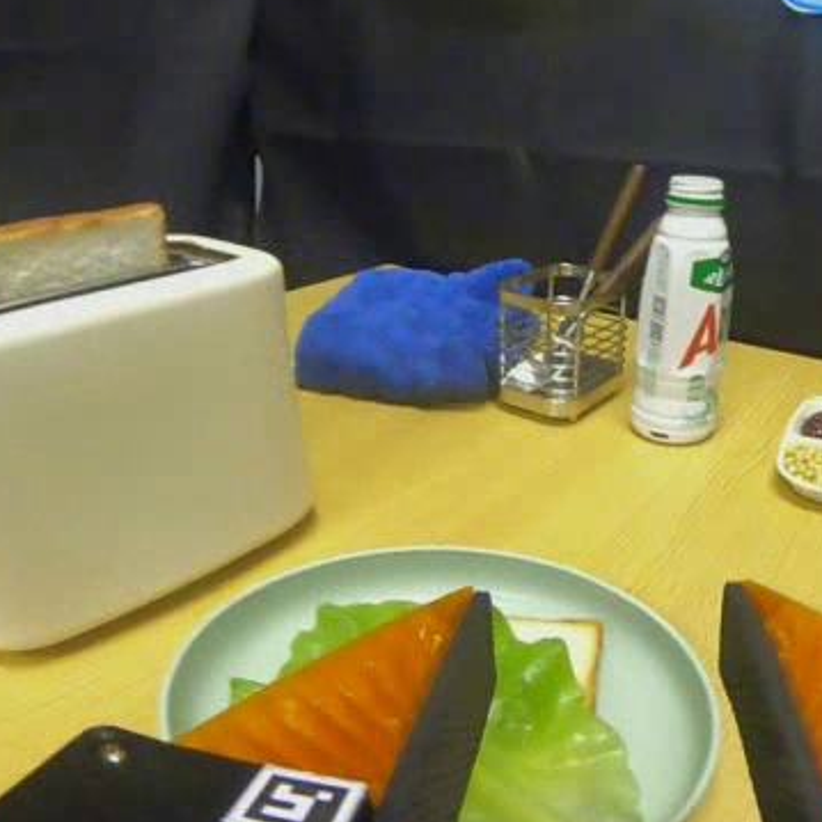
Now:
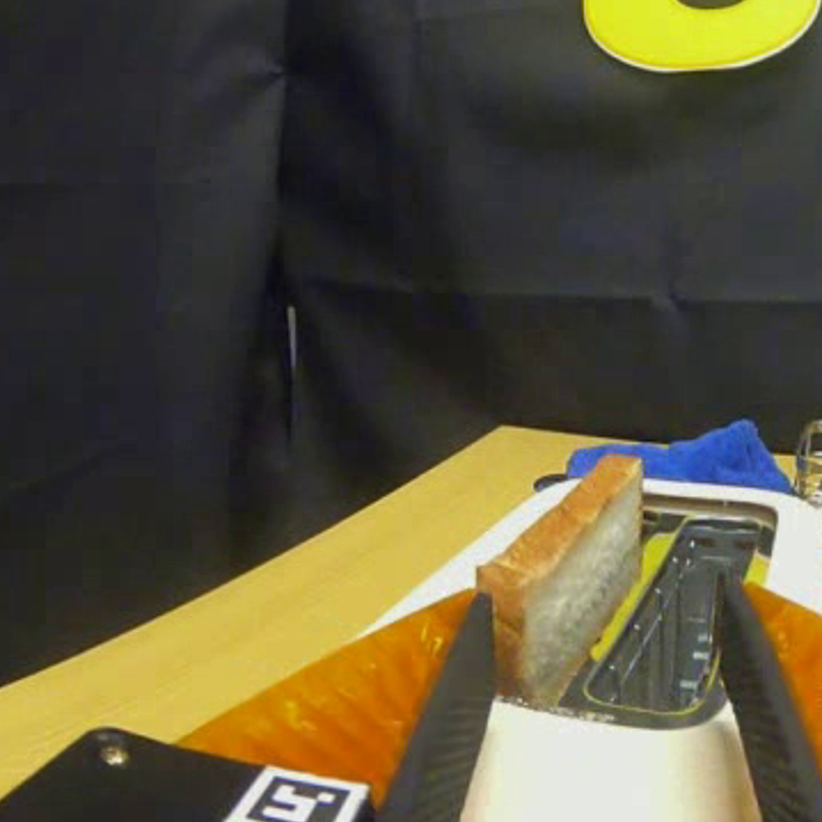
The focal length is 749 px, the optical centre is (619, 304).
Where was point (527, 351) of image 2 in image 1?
[412, 195]
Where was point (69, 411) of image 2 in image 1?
hidden
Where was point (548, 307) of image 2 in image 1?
[431, 162]
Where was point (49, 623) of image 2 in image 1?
hidden
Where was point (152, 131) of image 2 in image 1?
[133, 8]
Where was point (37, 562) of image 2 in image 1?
hidden
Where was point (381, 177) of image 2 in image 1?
[321, 45]
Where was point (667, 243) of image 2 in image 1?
[527, 105]
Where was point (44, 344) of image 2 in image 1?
[25, 180]
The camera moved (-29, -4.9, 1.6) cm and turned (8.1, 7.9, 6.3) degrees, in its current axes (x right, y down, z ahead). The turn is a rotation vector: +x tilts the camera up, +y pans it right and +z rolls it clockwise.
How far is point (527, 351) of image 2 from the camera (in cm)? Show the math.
Match in image 1: (412, 195)
Lens distortion: too large to triangulate
Depth ≈ 87.9 cm
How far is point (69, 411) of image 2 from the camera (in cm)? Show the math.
Match in image 1: hidden, so can't triangulate
Depth ≈ 69.7 cm
